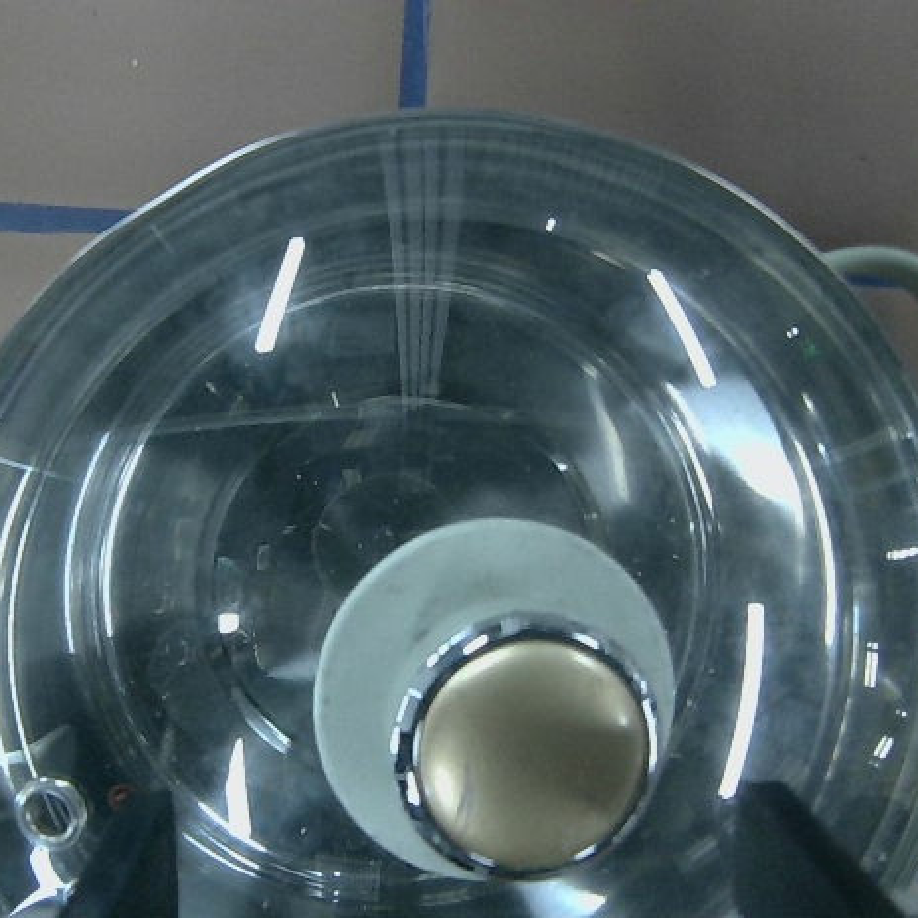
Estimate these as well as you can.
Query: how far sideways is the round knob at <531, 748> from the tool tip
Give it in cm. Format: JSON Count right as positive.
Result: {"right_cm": 1.2}
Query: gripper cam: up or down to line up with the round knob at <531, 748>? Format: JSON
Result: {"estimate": "up"}
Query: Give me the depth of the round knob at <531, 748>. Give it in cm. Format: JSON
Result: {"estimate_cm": 14.7}
